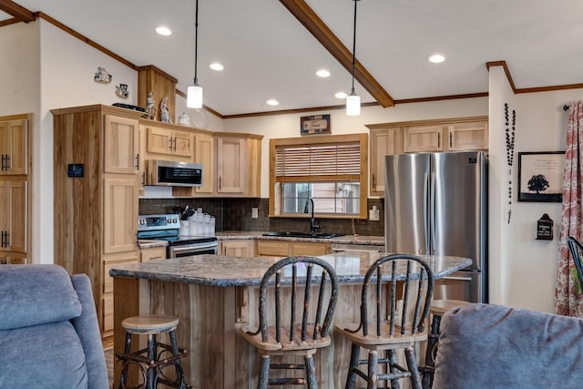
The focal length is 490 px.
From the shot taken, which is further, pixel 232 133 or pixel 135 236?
pixel 232 133

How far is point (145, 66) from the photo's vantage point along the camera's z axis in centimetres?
534

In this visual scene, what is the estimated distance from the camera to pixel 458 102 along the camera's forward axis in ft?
17.5

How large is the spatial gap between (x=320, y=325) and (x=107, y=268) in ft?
7.99

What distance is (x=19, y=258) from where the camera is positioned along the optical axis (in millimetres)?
4520

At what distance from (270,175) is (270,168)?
8cm

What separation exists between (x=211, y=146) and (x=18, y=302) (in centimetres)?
435

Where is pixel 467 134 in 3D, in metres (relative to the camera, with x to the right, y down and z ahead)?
(1.79, -0.61, 4.96)

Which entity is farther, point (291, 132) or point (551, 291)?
point (291, 132)

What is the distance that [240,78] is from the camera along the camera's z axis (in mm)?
5480

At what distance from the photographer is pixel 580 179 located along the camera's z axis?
4684 mm

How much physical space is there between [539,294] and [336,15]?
3.48 m

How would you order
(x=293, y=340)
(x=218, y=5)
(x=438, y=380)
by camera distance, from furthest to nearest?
(x=218, y=5) > (x=293, y=340) > (x=438, y=380)

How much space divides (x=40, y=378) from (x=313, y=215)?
15.3ft

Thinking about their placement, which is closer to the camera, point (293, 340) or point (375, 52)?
point (293, 340)

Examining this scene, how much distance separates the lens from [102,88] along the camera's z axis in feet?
16.4

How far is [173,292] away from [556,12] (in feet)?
10.4

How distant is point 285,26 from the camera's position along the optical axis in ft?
13.8

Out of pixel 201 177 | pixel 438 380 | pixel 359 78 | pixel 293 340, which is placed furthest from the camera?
pixel 201 177

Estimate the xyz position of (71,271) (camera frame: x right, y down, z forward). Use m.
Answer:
(-2.03, 0.72, 4.50)

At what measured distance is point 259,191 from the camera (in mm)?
6422

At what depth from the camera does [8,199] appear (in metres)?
4.61

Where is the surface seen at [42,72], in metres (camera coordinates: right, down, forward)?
(-2.25, -1.10, 4.41)
